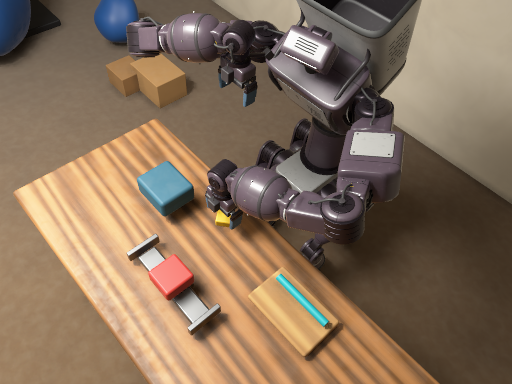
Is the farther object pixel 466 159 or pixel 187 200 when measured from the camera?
pixel 466 159

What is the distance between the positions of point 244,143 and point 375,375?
1.760m

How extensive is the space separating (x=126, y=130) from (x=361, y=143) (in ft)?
6.251

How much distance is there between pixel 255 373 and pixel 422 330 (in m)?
1.212

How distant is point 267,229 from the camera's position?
1321 millimetres

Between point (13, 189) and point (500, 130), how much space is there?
8.697ft

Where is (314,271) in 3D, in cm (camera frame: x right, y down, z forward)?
(17.1, 23.3, 124.4)

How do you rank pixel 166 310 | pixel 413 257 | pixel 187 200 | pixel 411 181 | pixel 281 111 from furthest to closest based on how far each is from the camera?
pixel 281 111, pixel 411 181, pixel 413 257, pixel 187 200, pixel 166 310

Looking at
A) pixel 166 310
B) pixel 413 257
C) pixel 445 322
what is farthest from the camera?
pixel 413 257

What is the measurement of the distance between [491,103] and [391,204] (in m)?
0.738

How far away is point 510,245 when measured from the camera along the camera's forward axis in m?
2.291

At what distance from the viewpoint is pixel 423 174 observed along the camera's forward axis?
2559mm

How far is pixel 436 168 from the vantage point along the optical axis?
259.6cm

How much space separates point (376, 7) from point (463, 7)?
1077 millimetres

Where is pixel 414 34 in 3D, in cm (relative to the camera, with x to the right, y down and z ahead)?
(88.4, -87.9, 236.8)

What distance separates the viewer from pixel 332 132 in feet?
5.129

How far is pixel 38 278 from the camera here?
6.585 feet

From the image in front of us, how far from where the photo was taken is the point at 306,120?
1989 mm

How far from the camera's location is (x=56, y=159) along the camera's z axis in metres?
2.448

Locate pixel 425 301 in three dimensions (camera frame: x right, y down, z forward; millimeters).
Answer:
(824, 532, 2063)

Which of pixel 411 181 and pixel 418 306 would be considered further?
pixel 411 181

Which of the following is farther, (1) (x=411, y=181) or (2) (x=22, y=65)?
(2) (x=22, y=65)

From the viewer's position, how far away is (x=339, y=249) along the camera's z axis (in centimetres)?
220.8
